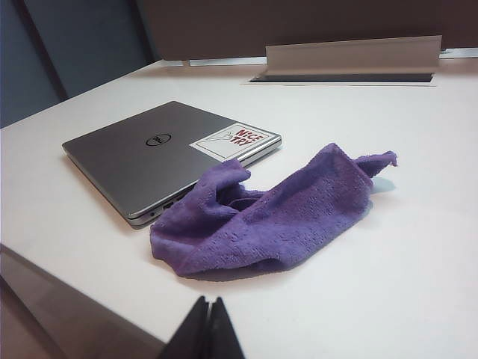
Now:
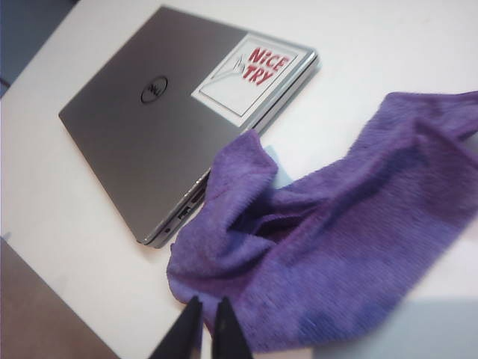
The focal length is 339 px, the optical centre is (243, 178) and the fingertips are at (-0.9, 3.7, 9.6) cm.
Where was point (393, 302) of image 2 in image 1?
[310, 247]
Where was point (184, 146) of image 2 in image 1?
[178, 169]
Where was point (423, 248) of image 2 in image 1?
[331, 224]
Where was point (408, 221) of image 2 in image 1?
[324, 210]
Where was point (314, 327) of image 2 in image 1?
[261, 249]
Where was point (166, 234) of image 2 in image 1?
[149, 217]
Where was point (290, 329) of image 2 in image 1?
[245, 249]
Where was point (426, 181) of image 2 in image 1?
[336, 186]
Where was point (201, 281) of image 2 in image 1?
[176, 237]
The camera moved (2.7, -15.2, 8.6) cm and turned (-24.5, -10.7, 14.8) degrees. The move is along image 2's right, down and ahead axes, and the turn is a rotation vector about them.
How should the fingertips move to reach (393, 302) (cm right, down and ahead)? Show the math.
In image 1: (310, 247)
Lens distortion: small
With the camera's turn undone = (310, 247) rotated by (24.5, 10.7, -14.8) degrees = (378, 71)
Disparity in y = 71 − 302 = -231 px
Pixels from centre = 71 − 178 = -107 px
Depth = (focal length × move down − pixels from centre × move ahead) / disparity = (339 × (-15.2) − (-107) × 8.6) / (-231) = (-5152.8 − (-920.2)) / (-231) = -4232.6 / (-231) = 18.3 cm
Right of the camera = (x − centre x) × depth / focal length = (393 − 243) × 18.3 / 339 = 8.1 cm
Down from the camera = (y − centre y) × depth / focal length = (302 − 178) × 18.3 / 339 = 6.7 cm
Offset = (right, down, depth) − fingertips = (8.1, 6.7, 18.3) − (-0.9, 3.7, 9.6) = (9.0, 3.0, 8.7) cm
Between the fingers? no
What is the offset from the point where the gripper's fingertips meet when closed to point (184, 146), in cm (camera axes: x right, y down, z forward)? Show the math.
In image 1: (178, 169)
Lens distortion: small
With the camera's turn undone = (178, 169) rotated by (24.5, 10.7, -14.8) degrees = (219, 26)
Disparity in y = 26 − 146 = -120 px
Pixels from centre = 26 − 178 = -152 px
Depth = (focal length × move down − pixels from centre × move ahead) / disparity = (339 × (-15.2) − (-152) × 8.6) / (-120) = (-5152.8 − (-1307.2)) / (-120) = -3845.6 / (-120) = 32.0 cm
Right of the camera = (x − centre x) × depth / focal length = (184 − 243) × 32.0 / 339 = -5.6 cm
Down from the camera = (y − centre y) × depth / focal length = (146 − 178) × 32.0 / 339 = -3.0 cm
Offset = (right, down, depth) − fingertips = (-5.6, -3.0, 32.0) − (-0.9, 3.7, 9.6) = (-4.7, -6.7, 22.4) cm
Between the fingers? no
